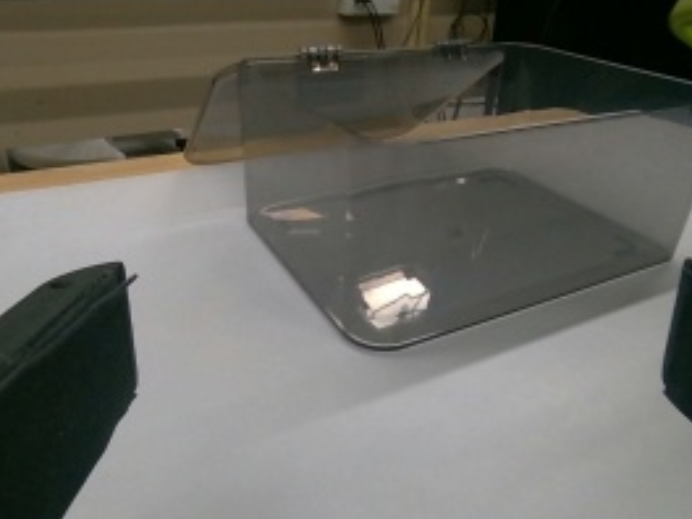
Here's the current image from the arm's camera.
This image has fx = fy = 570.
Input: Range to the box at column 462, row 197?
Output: 0.235m.
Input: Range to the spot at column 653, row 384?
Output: 0.247m.
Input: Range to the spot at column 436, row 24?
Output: 1.642m.
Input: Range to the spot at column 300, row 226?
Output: 0.282m.
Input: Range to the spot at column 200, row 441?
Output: 0.209m.
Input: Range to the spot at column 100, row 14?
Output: 1.254m.
